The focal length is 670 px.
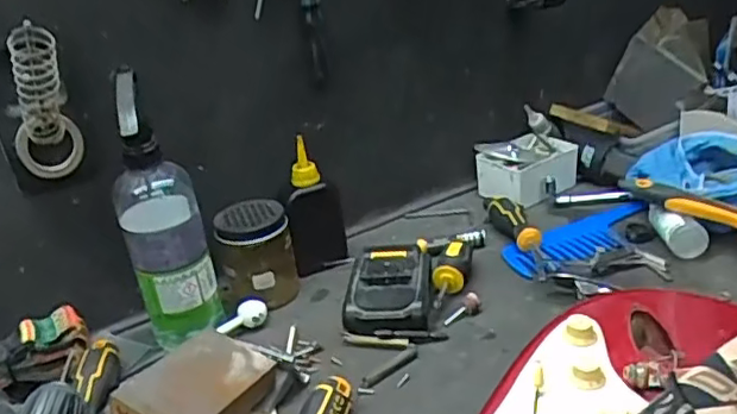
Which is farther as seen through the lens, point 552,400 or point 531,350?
point 531,350

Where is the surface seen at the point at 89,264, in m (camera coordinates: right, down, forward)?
(-0.260, 0.054, 0.630)

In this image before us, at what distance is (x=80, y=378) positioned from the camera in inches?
21.92

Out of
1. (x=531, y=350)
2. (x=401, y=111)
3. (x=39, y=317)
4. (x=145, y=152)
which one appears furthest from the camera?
(x=401, y=111)

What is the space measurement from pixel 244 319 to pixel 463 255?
217 millimetres

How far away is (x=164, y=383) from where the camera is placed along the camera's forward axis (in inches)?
18.93

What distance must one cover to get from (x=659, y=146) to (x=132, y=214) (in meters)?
0.570

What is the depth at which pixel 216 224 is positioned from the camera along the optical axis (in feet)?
2.110

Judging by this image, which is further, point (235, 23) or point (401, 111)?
point (401, 111)

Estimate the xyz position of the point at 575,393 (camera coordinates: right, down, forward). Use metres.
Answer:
(0.135, 0.121, 0.440)

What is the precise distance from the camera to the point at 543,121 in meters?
0.844

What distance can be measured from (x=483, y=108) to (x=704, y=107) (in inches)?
10.30

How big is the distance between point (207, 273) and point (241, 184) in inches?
5.22

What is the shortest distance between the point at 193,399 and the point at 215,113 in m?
0.286

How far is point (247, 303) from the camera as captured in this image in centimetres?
62.4

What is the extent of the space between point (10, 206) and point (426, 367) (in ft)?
1.247

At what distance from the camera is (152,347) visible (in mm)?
628

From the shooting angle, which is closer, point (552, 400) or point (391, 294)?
point (552, 400)

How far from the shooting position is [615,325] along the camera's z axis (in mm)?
518

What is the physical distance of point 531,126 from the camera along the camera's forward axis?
0.850 meters

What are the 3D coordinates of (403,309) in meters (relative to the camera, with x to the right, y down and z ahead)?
(0.030, 0.089, 0.584)

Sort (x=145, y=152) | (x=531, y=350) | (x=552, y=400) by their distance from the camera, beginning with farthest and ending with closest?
(x=145, y=152) → (x=531, y=350) → (x=552, y=400)

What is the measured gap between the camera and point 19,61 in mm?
465
